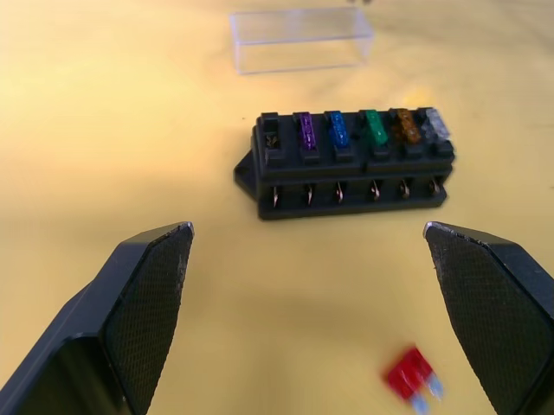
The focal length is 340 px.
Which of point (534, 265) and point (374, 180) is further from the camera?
point (374, 180)

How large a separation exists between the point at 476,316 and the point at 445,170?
0.105m

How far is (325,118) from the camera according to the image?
172mm

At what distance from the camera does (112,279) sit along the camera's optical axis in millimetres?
65

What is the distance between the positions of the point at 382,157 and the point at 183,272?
10.7 cm

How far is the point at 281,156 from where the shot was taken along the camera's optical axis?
15.8 cm

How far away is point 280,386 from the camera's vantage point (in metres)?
0.123

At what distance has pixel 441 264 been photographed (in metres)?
0.096

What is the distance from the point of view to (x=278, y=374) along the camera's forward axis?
0.411 ft

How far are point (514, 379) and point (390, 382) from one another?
0.236 feet

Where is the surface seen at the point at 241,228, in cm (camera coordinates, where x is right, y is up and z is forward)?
(-1.7, -1.1, 17.0)

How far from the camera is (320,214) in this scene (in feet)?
0.574

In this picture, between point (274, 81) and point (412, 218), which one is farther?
point (274, 81)

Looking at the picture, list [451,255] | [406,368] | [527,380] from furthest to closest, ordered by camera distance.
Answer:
1. [406,368]
2. [451,255]
3. [527,380]

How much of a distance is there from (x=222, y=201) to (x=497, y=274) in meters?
0.132

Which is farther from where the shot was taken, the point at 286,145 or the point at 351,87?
the point at 351,87

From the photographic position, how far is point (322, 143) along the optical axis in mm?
166

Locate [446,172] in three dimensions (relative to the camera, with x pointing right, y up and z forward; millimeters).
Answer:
(82, 16, 168)

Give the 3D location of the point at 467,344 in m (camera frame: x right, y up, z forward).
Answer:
(0.046, -0.033, 0.083)

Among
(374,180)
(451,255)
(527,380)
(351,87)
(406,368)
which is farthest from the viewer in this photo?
(351,87)

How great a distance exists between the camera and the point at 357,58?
0.248 metres

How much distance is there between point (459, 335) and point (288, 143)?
10.8 centimetres

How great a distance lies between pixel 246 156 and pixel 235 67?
0.286ft
